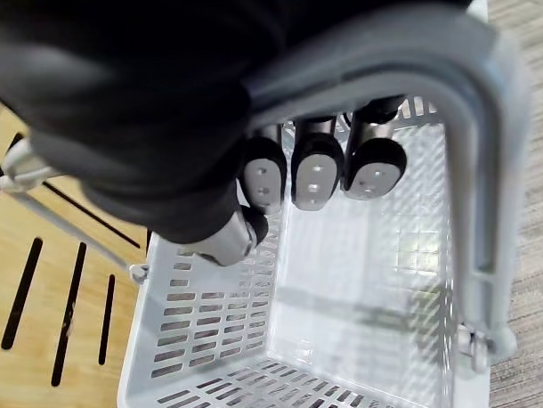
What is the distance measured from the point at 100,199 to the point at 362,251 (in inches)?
13.36

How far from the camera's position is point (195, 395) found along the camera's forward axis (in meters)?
0.245

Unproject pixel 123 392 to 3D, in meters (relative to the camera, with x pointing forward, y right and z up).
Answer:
(0.218, -0.127, -0.162)

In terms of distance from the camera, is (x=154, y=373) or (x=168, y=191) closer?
(x=168, y=191)

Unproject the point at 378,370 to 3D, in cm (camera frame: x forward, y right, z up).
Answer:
(30.5, 12.3, -19.1)

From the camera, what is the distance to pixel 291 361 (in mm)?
345

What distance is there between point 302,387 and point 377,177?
287 millimetres

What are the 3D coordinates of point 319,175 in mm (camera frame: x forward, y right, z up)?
(100, 17, 10)

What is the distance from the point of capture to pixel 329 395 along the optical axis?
0.932 feet

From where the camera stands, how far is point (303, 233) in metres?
0.393

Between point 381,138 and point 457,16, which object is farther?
point 381,138

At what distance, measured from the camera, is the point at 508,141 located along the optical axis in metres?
0.049

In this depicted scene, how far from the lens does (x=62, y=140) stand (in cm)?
5.1

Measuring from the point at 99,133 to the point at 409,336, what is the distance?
0.356 m

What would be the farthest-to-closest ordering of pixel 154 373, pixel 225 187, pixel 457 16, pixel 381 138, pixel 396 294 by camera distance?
pixel 396 294
pixel 154 373
pixel 381 138
pixel 225 187
pixel 457 16

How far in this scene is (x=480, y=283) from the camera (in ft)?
0.234

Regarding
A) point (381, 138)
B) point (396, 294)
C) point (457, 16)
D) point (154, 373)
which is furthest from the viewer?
point (396, 294)

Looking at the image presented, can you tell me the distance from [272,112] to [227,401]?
11.17 inches

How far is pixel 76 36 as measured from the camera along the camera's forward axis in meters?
0.041

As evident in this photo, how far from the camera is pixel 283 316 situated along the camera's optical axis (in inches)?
14.62

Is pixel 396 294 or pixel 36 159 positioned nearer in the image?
pixel 36 159

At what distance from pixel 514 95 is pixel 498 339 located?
99mm

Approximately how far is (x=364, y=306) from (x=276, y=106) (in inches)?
13.07
